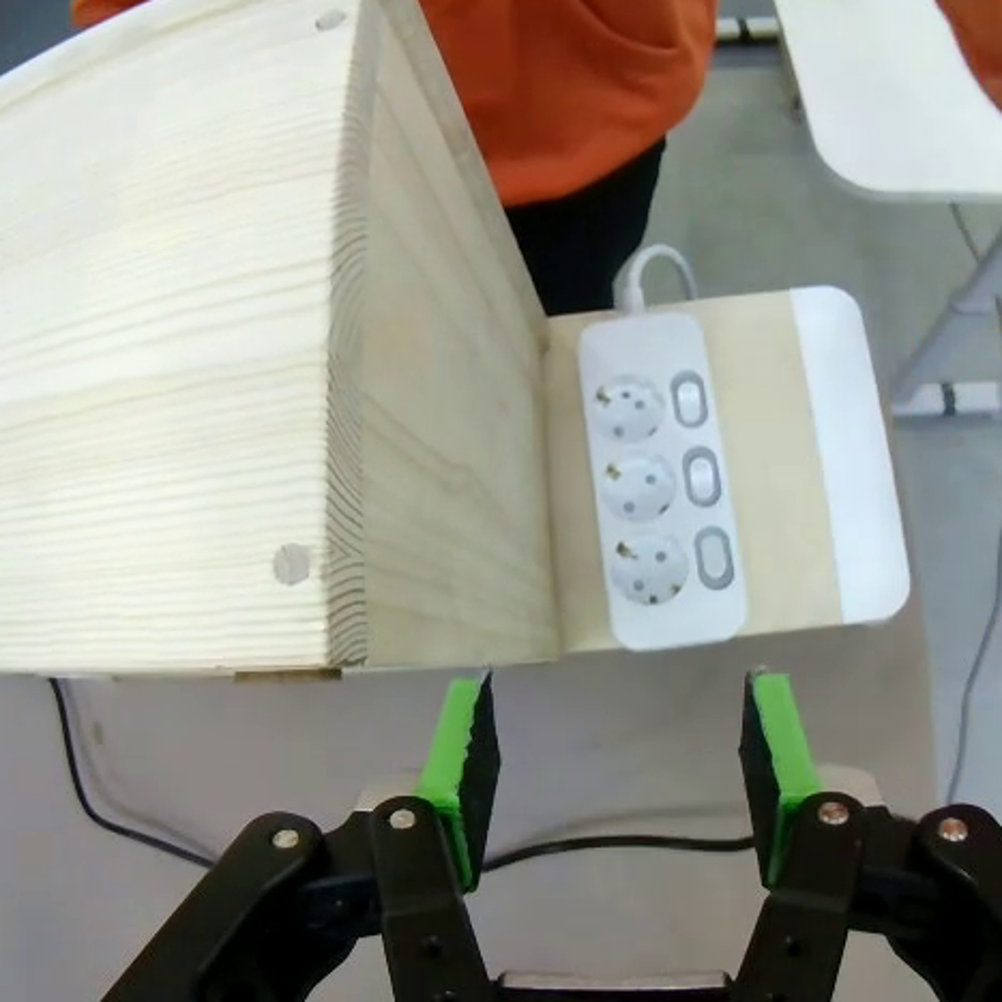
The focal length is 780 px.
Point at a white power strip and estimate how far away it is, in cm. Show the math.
Position in the image: (659, 470)
Edge pixels: (636, 315), (683, 644)
Span in pixels = sqrt((683 - 636)^2 + (644 - 315)^2) = 332 px
Real span ≈ 17.8 cm
Distance = focal length * real span / span in pixels = 780 * 17.8 / 332 = 41.8 cm
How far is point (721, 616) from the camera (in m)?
0.38
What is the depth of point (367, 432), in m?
0.16
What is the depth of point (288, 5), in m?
0.17
